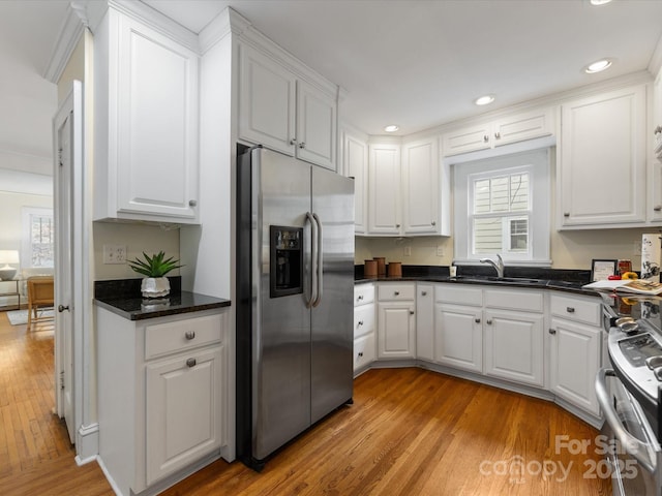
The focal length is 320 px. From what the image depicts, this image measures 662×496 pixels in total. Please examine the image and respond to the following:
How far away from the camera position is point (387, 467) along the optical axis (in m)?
1.74

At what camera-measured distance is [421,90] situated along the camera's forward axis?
8.66 ft

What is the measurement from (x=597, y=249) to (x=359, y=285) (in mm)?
2002

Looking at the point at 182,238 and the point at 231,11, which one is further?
the point at 182,238

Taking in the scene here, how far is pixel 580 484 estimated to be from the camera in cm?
161

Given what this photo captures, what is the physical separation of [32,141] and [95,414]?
13.1ft

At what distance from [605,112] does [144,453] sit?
3.63 metres

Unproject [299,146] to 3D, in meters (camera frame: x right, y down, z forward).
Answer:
(-0.22, -0.70, 2.23)

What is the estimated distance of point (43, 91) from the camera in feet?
9.15

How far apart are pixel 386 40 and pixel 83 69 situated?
1.79 meters

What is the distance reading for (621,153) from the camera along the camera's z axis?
236 cm

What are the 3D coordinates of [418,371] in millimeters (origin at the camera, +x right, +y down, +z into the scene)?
(843, 1192, 3115)

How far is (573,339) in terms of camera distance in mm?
2236

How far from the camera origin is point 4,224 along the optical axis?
6.65 meters

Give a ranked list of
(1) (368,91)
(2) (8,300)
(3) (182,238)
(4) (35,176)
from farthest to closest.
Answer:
(2) (8,300) → (4) (35,176) → (1) (368,91) → (3) (182,238)

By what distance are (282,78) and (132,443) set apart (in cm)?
218

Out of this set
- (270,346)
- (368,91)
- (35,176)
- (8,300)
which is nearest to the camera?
(270,346)

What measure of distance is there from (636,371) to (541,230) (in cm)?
260

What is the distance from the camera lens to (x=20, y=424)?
84.8 inches

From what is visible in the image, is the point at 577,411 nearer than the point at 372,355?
Yes

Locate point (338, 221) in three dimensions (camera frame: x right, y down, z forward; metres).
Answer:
(0.05, -0.19, 2.29)

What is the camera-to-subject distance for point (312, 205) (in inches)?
80.7

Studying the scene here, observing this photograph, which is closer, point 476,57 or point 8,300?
point 476,57
